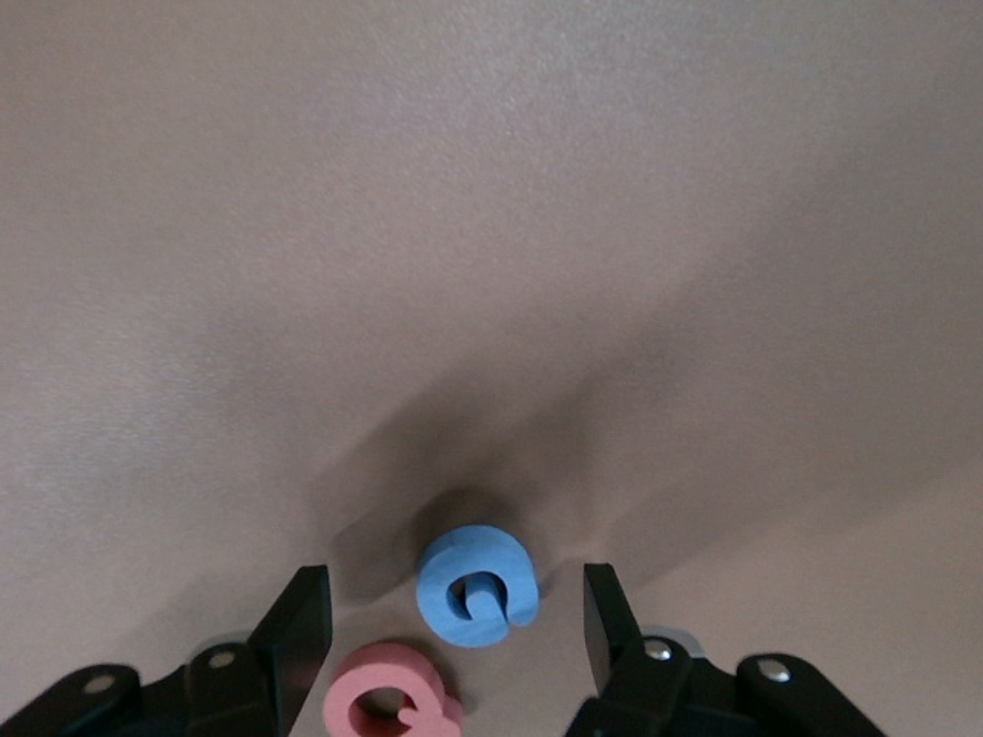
Q1. Width of the blue letter @ [479, 582] please.
A1. around 3.1 cm

Q2. depth of the pink-red letter @ [393, 697]
A2. around 16.8 cm

Q3. Taking depth into account, what's the distance between the blue letter @ [479, 582] and the pink-red letter @ [393, 697]?
A3. around 5.0 cm

